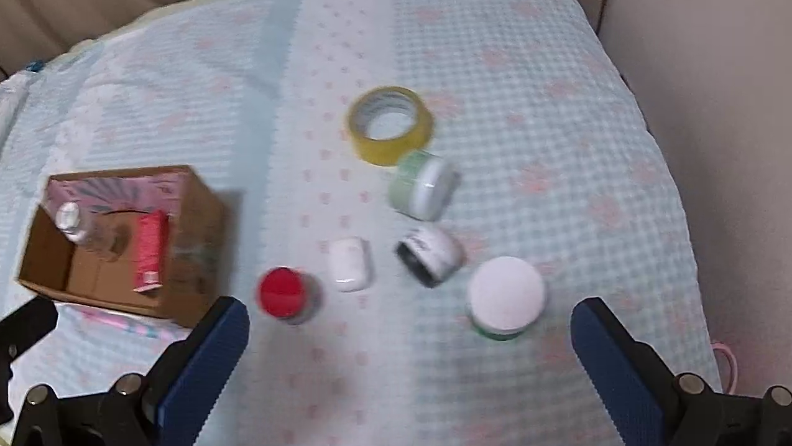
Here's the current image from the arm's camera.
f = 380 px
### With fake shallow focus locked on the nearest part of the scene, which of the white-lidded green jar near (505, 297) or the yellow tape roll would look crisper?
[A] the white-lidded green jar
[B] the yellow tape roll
A

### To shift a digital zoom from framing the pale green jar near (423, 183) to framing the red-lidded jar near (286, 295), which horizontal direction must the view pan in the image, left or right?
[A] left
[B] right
A

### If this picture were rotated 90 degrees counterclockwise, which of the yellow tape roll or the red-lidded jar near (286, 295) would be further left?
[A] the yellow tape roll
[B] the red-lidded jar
A

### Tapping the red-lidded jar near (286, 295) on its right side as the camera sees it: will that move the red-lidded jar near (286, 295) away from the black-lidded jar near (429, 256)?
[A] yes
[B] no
A

